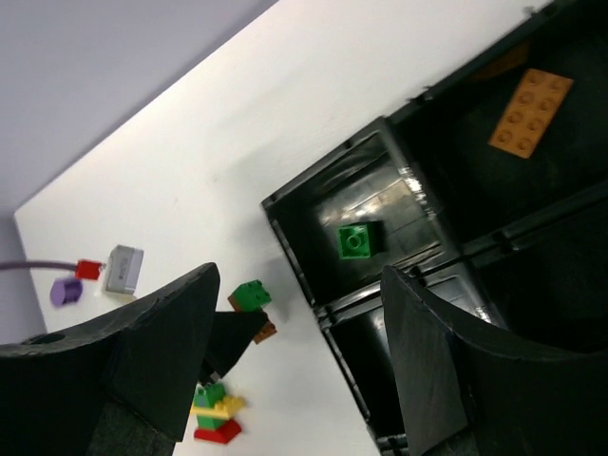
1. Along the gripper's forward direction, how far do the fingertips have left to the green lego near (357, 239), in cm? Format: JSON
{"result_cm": 14.5}
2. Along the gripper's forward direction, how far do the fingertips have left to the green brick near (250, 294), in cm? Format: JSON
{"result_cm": 12.5}
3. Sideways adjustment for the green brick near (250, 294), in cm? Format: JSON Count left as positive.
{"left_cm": 6.4}
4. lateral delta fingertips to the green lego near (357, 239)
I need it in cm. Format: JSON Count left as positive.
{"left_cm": -5.0}
